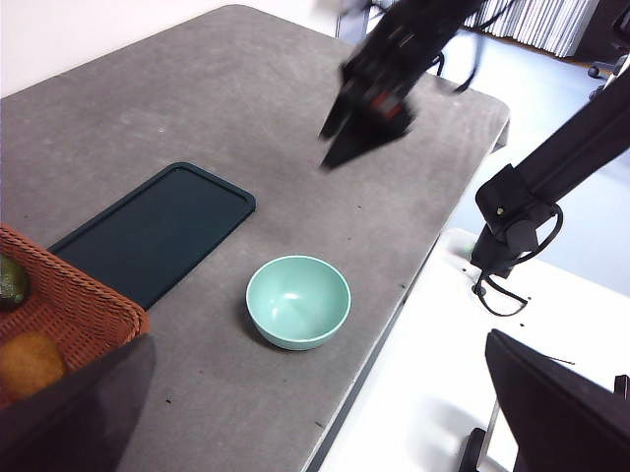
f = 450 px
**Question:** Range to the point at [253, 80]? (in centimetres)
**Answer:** Looks like 93 cm.

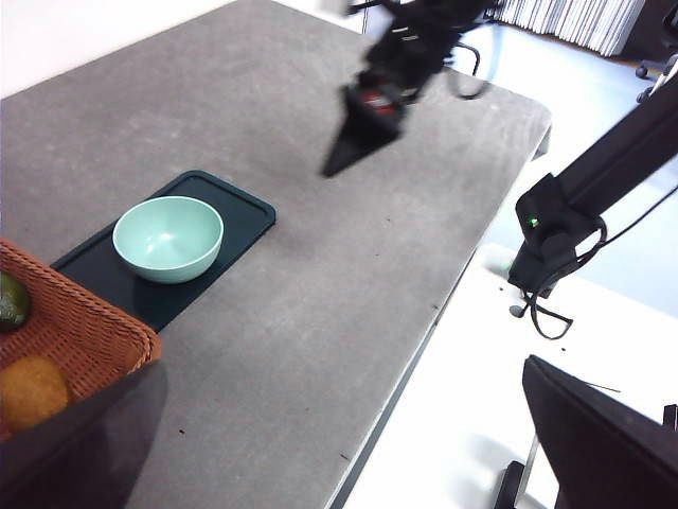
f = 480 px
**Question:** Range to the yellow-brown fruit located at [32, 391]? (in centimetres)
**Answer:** Looks like 42 cm.

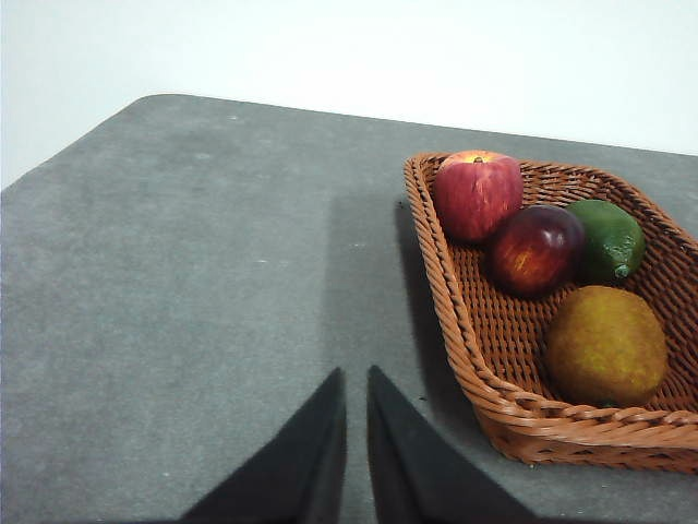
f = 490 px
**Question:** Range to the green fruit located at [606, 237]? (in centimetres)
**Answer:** Looks like 34 cm.

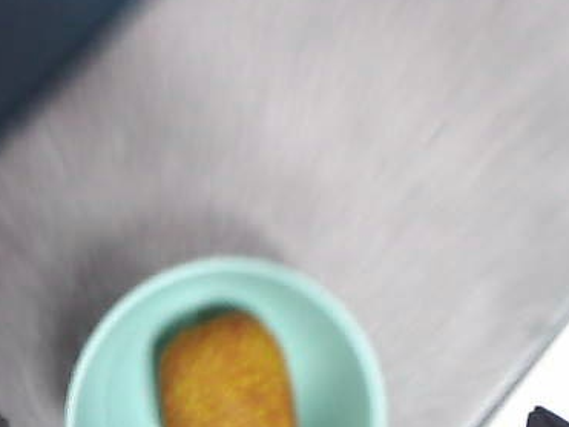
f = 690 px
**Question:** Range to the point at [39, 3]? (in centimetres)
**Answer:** Looks like 34 cm.

